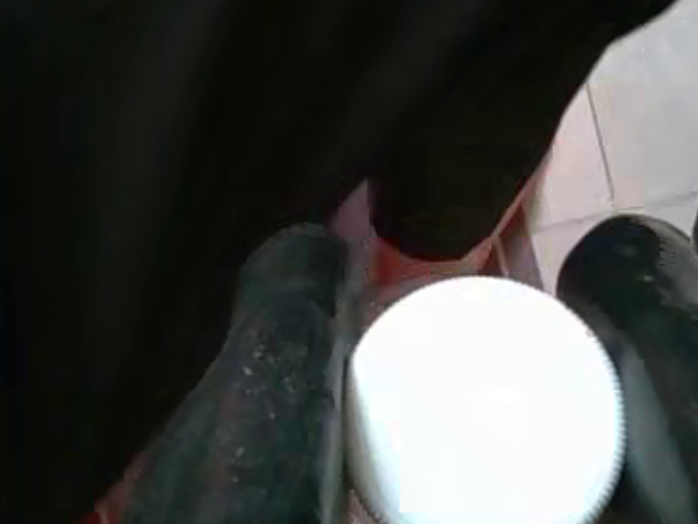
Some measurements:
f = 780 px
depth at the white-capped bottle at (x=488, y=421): 7.2 cm
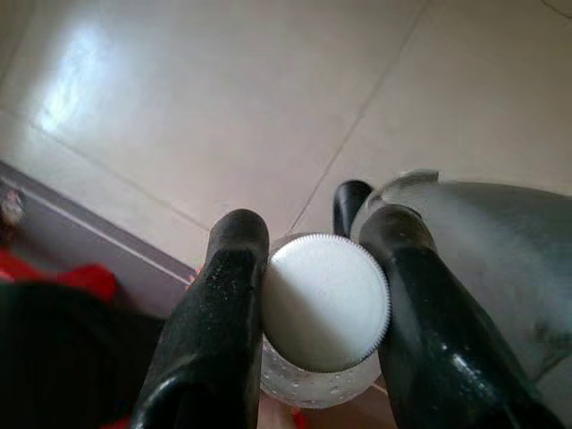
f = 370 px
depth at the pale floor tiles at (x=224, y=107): 61.3 cm
